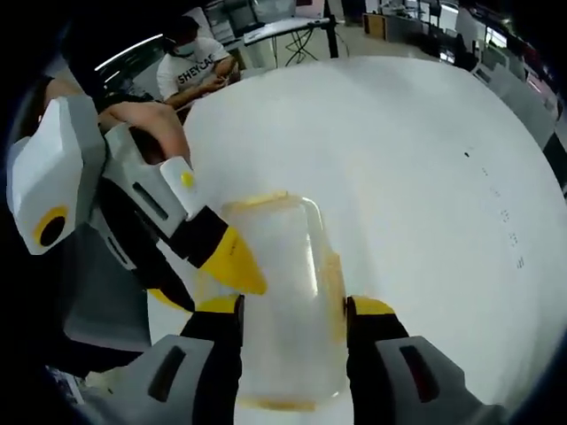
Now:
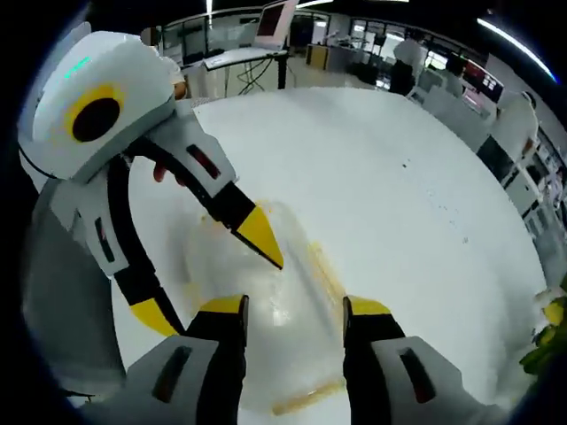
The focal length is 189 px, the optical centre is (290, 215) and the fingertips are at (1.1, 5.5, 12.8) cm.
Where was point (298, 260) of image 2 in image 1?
[315, 263]
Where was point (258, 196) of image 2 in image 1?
[289, 189]
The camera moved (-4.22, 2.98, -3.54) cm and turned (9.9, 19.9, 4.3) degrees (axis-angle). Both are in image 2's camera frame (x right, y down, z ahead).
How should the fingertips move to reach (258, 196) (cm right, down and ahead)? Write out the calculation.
Same point in image 1: (289, 189)
Lens distortion: small
Without the rotation = (289, 189) rotated by (-9.9, -19.9, -4.3) degrees = (220, 224)
Disparity in x = 220 - 258 = -38 px
Pixels from centre = 220 - 290 = -70 px
Depth = (focal length · move right - pixels from centre · move ahead) / disparity = (189 · (-4.22) - (-70) · (-3.54)) / (-38) = (-797.58 - 247.8) / (-38) = -1045.38 / (-38) = 27.5 cm
Right of the camera = (x - centre x) · depth / focal length = (258 - 290) · 27.5 / 189 = -4.7 cm
Down from the camera = (y - centre y) · depth / focal length = (196 - 215) · 27.5 / 189 = -2.8 cm
Offset = (right, down, depth) - fingertips = (-4.7, -2.8, 27.5) - (1.1, 5.5, 12.8) = (-5.8, -8.3, 14.7) cm
Is that point where the fingertips would close? no
